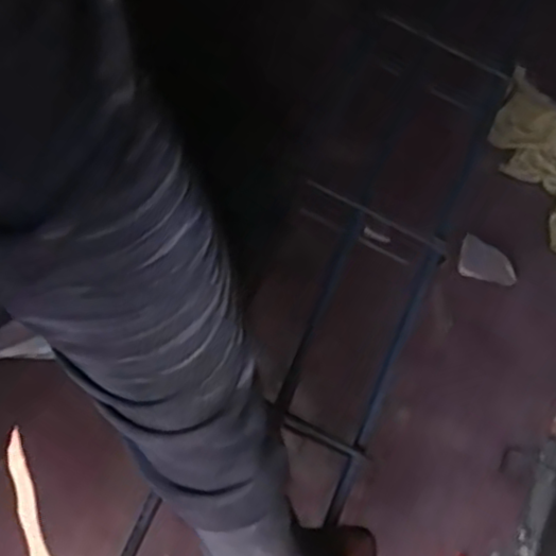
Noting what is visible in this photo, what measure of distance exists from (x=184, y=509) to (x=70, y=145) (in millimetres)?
230

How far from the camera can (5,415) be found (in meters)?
0.69

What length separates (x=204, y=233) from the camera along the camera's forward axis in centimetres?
33.6

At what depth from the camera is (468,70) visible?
666mm

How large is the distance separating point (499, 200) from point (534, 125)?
3.74 inches

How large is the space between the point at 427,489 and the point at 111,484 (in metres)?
0.32

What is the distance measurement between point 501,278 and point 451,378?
0.413 ft

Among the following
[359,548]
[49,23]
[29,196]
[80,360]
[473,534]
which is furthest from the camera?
[473,534]

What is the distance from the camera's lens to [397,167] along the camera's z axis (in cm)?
79.9

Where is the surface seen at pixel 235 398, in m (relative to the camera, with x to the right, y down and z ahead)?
(-0.024, 0.062, 0.384)

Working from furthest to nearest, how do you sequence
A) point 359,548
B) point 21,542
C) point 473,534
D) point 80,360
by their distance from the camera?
point 473,534, point 21,542, point 359,548, point 80,360

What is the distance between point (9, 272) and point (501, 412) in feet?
1.90

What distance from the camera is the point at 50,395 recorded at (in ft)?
2.29

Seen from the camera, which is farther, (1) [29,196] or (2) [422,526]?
(2) [422,526]

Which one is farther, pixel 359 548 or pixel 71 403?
pixel 71 403

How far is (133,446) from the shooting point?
419mm

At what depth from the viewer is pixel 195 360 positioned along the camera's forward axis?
0.36 m

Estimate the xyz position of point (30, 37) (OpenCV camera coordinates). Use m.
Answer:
(-0.087, -0.085, 0.242)

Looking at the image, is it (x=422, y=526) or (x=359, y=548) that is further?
(x=422, y=526)

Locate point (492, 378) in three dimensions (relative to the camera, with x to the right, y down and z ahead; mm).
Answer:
(220, 102, 788)

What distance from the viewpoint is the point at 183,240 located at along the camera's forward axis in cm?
32.8

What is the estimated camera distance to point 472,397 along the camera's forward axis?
77.3 cm

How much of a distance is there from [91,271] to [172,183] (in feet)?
0.18
